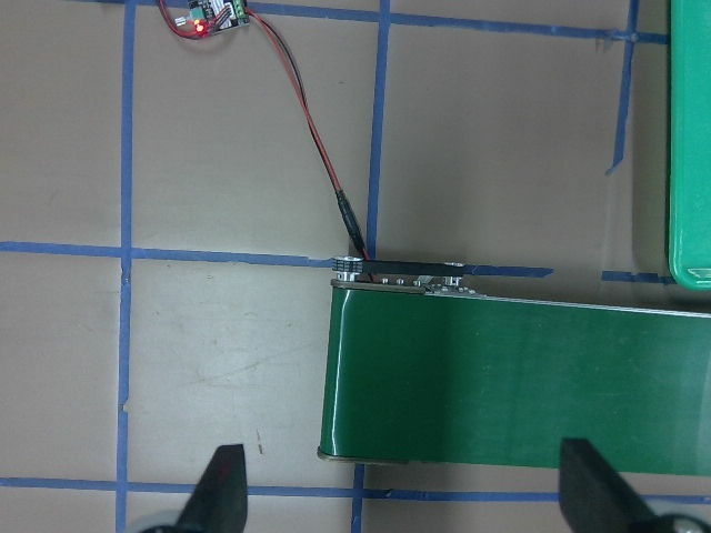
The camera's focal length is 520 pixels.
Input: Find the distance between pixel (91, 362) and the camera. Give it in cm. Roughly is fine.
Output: 51 centimeters
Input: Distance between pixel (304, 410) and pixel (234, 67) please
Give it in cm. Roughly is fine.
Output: 34 centimeters
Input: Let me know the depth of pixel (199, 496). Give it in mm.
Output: 117 millimeters
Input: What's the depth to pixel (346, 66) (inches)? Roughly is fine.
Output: 20 inches
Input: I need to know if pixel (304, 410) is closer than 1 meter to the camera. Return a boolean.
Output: true
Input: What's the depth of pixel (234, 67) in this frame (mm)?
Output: 493 millimeters
